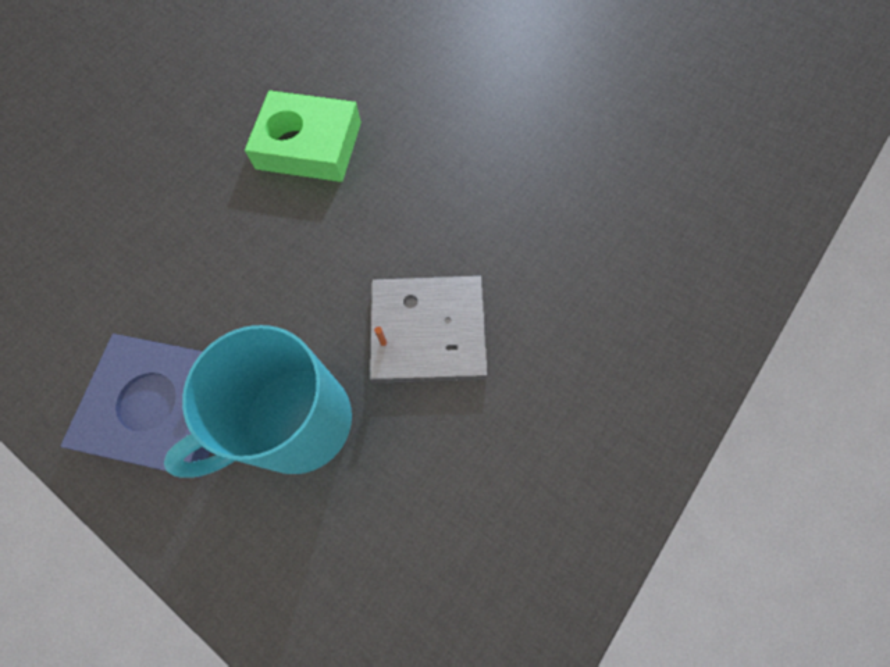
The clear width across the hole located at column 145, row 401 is 4.4 centimetres.
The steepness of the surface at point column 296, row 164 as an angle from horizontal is 89°.
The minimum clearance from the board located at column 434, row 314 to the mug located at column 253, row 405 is 2.1 centimetres.
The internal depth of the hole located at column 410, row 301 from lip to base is 0.8 centimetres.
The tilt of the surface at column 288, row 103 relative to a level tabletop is 1°.
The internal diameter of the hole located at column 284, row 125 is 3.4 centimetres.
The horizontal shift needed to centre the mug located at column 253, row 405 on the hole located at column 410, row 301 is 12.4 centimetres.
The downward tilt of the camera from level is 70°.
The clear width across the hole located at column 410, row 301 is 1.2 centimetres.
